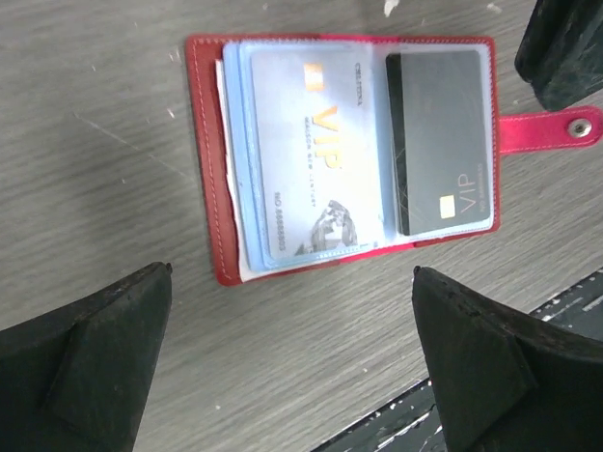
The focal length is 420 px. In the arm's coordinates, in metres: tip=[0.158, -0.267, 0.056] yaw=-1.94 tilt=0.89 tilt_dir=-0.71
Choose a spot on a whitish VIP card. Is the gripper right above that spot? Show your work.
Whitish VIP card: at (318, 155)
Going straight down, the gripper lands at: (263, 262)
Error right in the image ≈ 0.025 m
Error up in the image ≈ 0.047 m
Image right, in the arm's axes = (cos(yaw), sin(yaw)) = (cos(-1.94), sin(-1.94)) = (-0.361, -0.933)
Image up, in the arm's axes = (-sin(yaw), cos(yaw)) = (0.933, -0.361)
Move = error right · image right + error up · image up = 0.025 · (-0.361, -0.933) + 0.047 · (0.933, -0.361) = (0.035, -0.040) m
Goal = tip + move = (0.158, -0.267) + (0.035, -0.040) = (0.193, -0.307) m
Length of the move = √(0.035² + (-0.040)²) = 0.053 m
Lined up (within 0.02 m)? 0.053 ≥ 0.02, so no
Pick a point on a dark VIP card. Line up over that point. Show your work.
Dark VIP card: at (443, 146)
Going straight down, the gripper lands at: (263, 262)
Error right in the image ≈ 0.090 m
Error up in the image ≈ 0.054 m
Image right, in the arm's axes = (cos(yaw), sin(yaw)) = (cos(-1.94), sin(-1.94)) = (-0.361, -0.933)
Image up, in the arm's axes = (-sin(yaw), cos(yaw)) = (0.933, -0.361)
Move = error right · image right + error up · image up = 0.090 · (-0.361, -0.933) + 0.054 · (0.933, -0.361) = (0.018, -0.103) m
Goal = tip + move = (0.158, -0.267) + (0.018, -0.103) = (0.176, -0.370) m
Length of the move = √(0.018² + (-0.103)²) = 0.105 m
Already lined up (within 0.02 m)? 0.105 ≥ 0.02, so no
